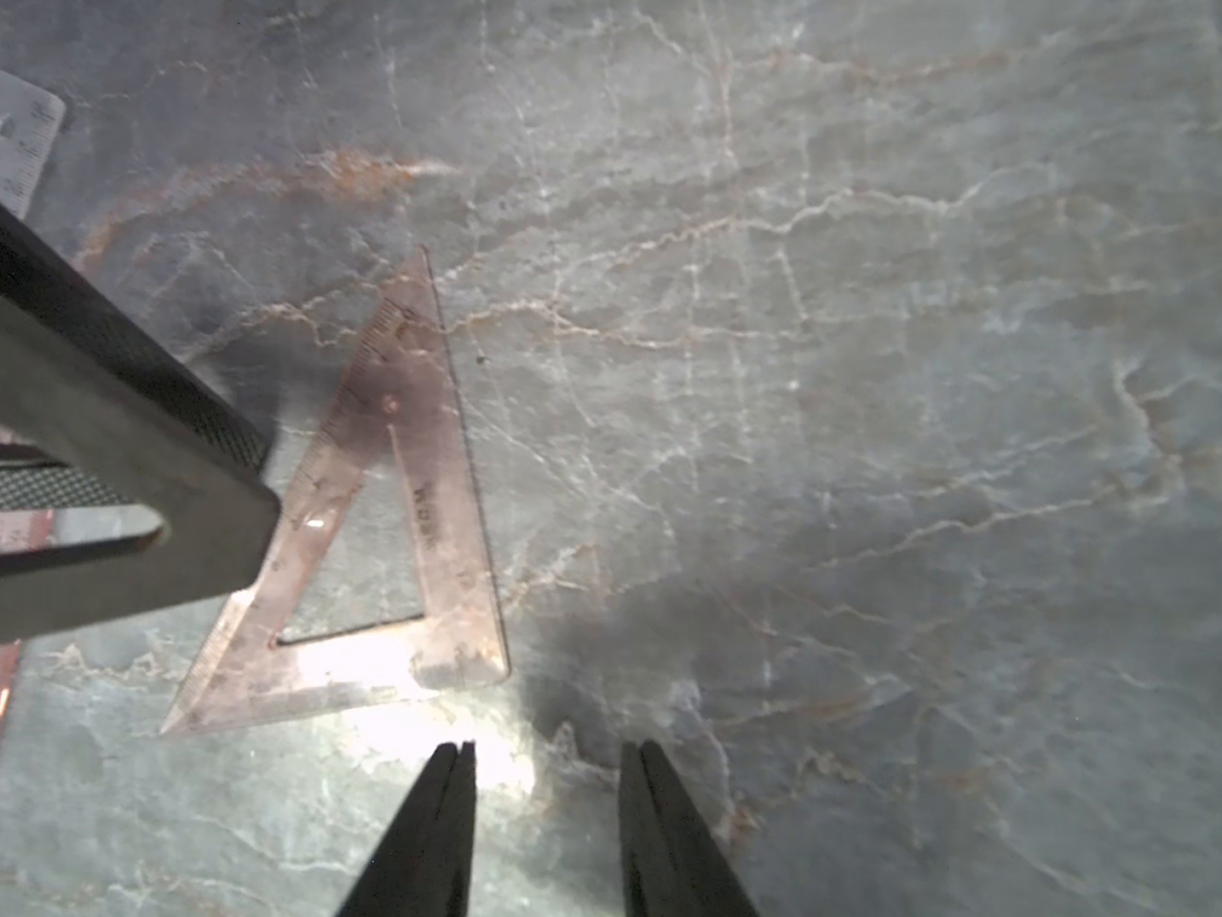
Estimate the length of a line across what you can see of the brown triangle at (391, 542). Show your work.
True size ≈ 5.4 cm
Opposite edges: (286, 489), (498, 597)
Apparent size = √((498 − 286)² + (597 − 489)²) = 238 px
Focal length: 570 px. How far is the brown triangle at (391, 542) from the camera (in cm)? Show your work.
Distance from the camera = focal length × true size ÷ apparent size = 570 × 5.4 ÷ 238 = 12.9 cm
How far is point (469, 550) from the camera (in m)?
0.120
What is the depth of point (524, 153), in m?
0.121
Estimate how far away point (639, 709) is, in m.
0.110
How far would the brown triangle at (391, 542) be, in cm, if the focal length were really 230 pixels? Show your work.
Distance from the camera = focal length × true size ÷ apparent size = 230 × 5.4 ÷ 238 = 5.2 cm
